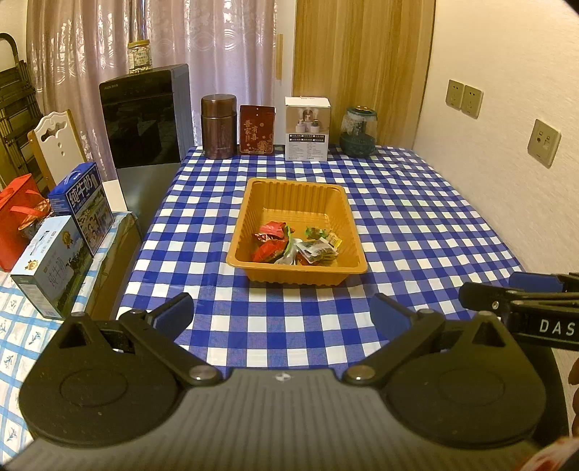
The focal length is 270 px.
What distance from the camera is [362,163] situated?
0.842 metres

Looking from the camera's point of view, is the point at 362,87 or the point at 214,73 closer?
the point at 362,87

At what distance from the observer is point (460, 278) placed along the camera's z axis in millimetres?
452

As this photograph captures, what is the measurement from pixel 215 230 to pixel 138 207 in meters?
0.763

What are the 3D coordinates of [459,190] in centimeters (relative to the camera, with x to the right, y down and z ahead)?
(57.2, -12.2, 72.5)

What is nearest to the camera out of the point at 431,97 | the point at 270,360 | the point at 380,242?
the point at 270,360

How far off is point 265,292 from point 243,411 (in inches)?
15.22

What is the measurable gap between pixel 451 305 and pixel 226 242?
0.444 metres

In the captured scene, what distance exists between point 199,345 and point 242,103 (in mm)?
1574

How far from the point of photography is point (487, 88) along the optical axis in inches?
20.44

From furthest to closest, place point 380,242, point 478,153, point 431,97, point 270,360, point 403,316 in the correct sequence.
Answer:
point 431,97 → point 478,153 → point 380,242 → point 270,360 → point 403,316

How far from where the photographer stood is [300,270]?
39.2 cm

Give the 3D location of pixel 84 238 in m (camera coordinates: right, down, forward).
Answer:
(-0.686, 0.035, 0.759)

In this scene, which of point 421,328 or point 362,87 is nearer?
point 421,328

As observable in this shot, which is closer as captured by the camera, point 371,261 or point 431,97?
point 371,261

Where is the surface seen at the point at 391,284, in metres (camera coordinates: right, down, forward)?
(0.195, 0.099, 0.445)

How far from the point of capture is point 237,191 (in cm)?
66.8

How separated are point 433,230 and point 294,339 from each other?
432mm

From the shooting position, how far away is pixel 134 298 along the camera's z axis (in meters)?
0.394

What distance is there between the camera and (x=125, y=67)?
1.298 m

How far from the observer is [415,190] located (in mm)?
718

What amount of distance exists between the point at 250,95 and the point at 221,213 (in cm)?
126.0

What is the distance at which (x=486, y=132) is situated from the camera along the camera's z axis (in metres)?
0.567
